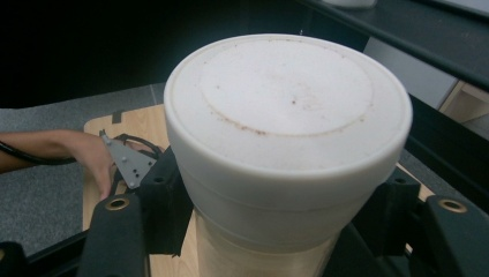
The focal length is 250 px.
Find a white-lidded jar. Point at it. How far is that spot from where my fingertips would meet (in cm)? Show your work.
Where the fingertips would meet: pixel (263, 153), depth: about 11.2 cm
White-lidded jar: pixel (287, 109), depth: about 5.9 cm
Ahead = object depth - fingertip depth = 5.9 - 11.2 = -5.3 cm
Right of the fingertips: about 0.1 cm
Down from the fingertips: about -1.3 cm
Straight-line distance = sqrt(ahead^2 + right^2 + down^2) = sqrt((-5.3)^2 + 0.1^2 + (-1.3)^2) = 5.5 cm
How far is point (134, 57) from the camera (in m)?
1.28
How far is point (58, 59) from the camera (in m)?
1.14
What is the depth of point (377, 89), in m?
0.07
